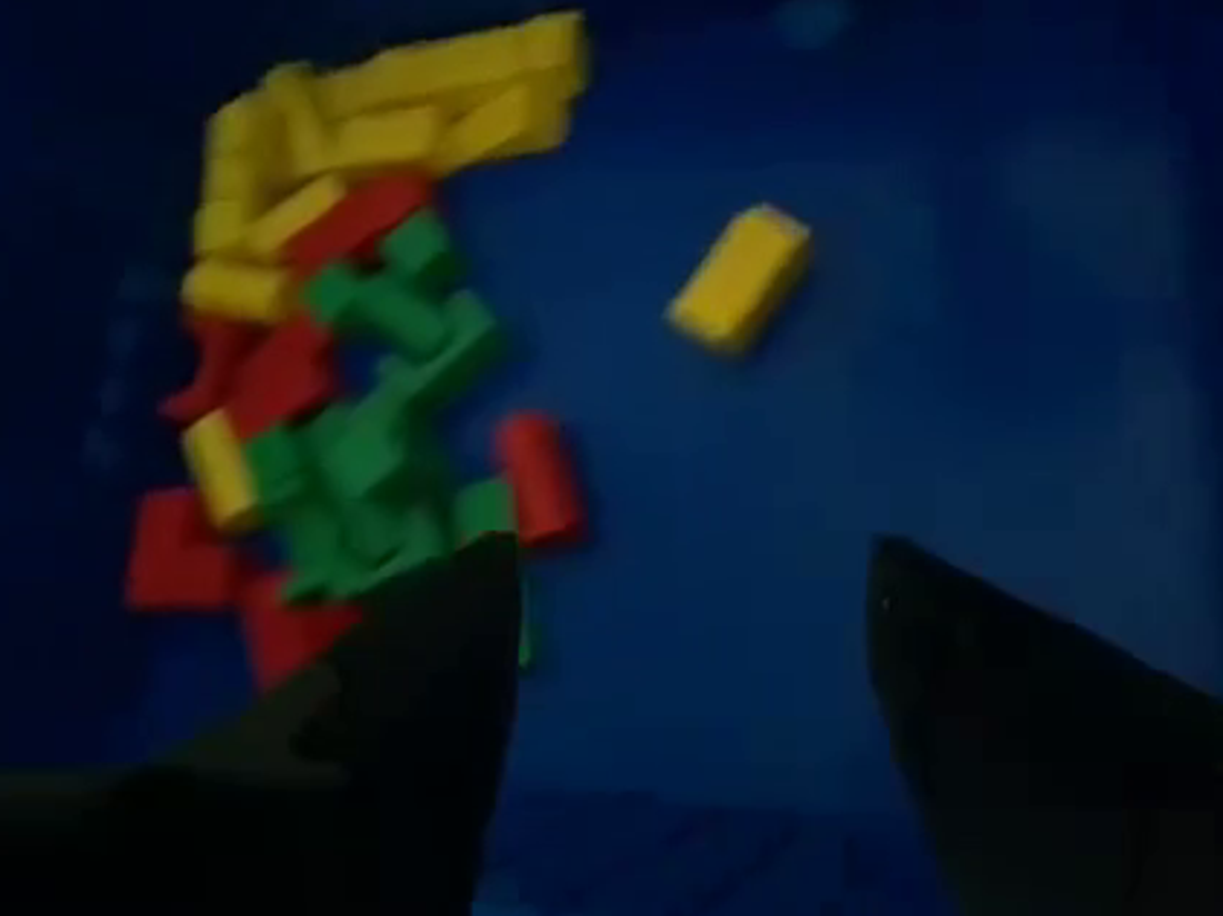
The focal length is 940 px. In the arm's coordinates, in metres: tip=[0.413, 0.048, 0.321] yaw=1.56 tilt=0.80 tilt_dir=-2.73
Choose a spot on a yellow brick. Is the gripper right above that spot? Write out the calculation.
Yellow brick: at (749, 271)
Spot straight below the gripper: (949, 711)
Offset right in the picture ≈ -0.061 m
Offset up in the picture ≈ 0.191 m
Picture right, in the arm's axes = (cos(yaw), sin(yaw)) = (cos(1.56), sin(1.56)) = (0.011, 1.000)
Picture up, in the arm's axes = (-sin(yaw), cos(yaw)) = (-1.000, 0.011)
Move = offset right × picture right + offset up × picture up = -0.061 × (0.011, 1.000) + 0.191 × (-1.000, 0.011) = (-0.192, -0.059) m
Target = tip + move = (0.413, 0.048) + (-0.192, -0.059) = (0.221, -0.011) m
Length of the move = √((-0.192)² + (-0.059)²) = 0.201 m
Lined up (within 0.02 m)? 0.201 ≥ 0.02, so no
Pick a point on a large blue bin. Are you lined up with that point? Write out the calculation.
Large blue bin: at (1143, 369)
Spot straight below the gripper: (949, 711)
Offset right in the picture ≈ 0.094 m
Offset up in the picture ≈ 0.132 m
Picture right, in the arm's axes = (cos(yaw), sin(yaw)) = (cos(1.56), sin(1.56)) = (0.011, 1.000)
Picture up, in the arm's axes = (-sin(yaw), cos(yaw)) = (-1.000, 0.011)
Move = offset right × picture right + offset up × picture up = 0.094 × (0.011, 1.000) + 0.132 × (-1.000, 0.011) = (-0.131, 0.095) m
Target = tip + move = (0.413, 0.048) + (-0.131, 0.095) = (0.282, 0.143) m
Length of the move = √((-0.131)² + 0.095²) = 0.162 m
Lined up (within 0.02 m)? 0.162 ≥ 0.02, so no
